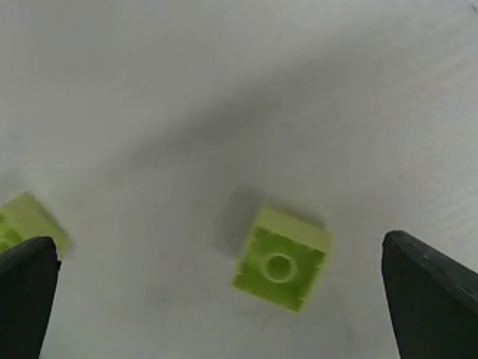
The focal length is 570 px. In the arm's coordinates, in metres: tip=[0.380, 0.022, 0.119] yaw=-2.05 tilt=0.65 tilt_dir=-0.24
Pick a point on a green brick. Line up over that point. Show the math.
Green brick: pixel (287, 250)
Spot straight below the gripper: (265, 166)
Gap right in the image ≈ 0.012 m
Gap up in the image ≈ -0.029 m
Image right, in the arm's axes = (cos(yaw), sin(yaw)) = (cos(-2.05), sin(-2.05)) = (-0.461, -0.887)
Image up, in the arm's axes = (-sin(yaw), cos(yaw)) = (0.887, -0.461)
Move = gap right * image right + gap up * image up = 0.012 * (-0.461, -0.887) + (-0.029) * (0.887, -0.461) = (-0.031, 0.003) m
Goal = tip + move = (0.380, 0.022) + (-0.031, 0.003) = (0.349, 0.025) m
Length of the move = sqrt((-0.031)^2 + 0.003^2) = 0.031 m
Lined up before moving (within 0.02 m)? 0.031 >= 0.02, so no
